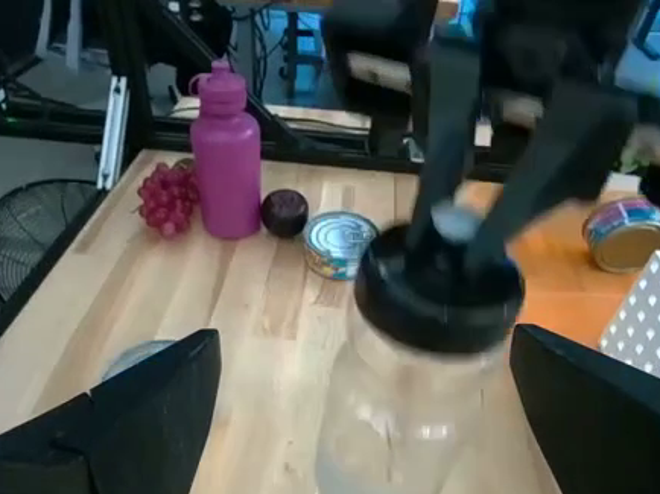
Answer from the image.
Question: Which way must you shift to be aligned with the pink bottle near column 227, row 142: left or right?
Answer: Hmm, left.

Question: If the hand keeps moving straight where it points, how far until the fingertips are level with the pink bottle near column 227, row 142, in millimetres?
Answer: 421 millimetres ahead.

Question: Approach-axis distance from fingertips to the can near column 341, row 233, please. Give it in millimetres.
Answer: Roughly 434 millimetres.

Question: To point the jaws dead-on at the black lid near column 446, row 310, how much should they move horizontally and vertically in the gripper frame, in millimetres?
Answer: It's 31 millimetres to the right and 21 millimetres down in the gripper's frame.

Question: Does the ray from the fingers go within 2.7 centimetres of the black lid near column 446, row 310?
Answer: nope

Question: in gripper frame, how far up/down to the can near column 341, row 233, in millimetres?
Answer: For the arm to point straight at the can near column 341, row 233, its up/down shift in the gripper's frame is 101 millimetres down.

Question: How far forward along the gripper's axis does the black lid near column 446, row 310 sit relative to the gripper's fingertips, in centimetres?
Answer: About 7 centimetres, forward only.

